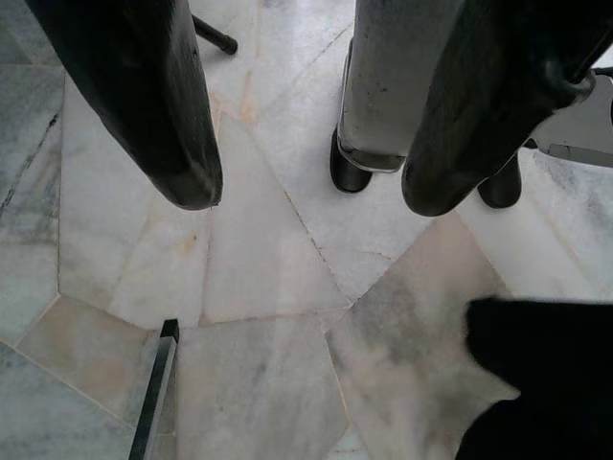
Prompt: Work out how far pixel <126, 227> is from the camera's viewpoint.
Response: Maybe 61.3 centimeters.

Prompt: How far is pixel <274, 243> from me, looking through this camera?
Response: I'd say 61.4 centimeters.

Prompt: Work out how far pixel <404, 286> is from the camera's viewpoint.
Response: Depth: 61.4 centimeters.

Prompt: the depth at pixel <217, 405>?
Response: About 61.0 centimeters.

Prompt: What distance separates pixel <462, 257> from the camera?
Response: It's roughly 61.4 centimeters from the lens.

